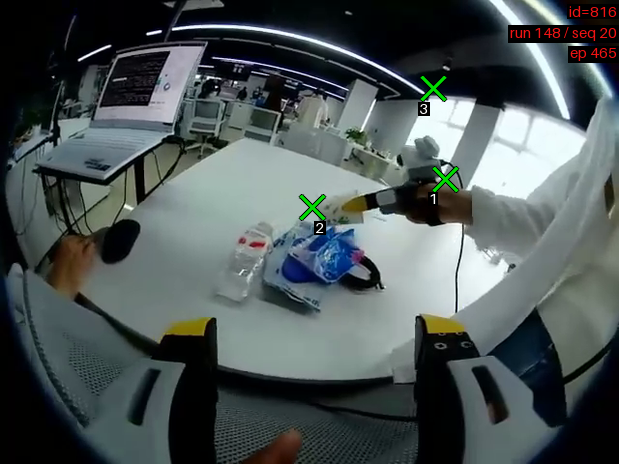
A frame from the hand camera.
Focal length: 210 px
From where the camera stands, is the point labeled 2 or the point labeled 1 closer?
the point labeled 2
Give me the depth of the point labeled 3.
roughly 320.6 cm
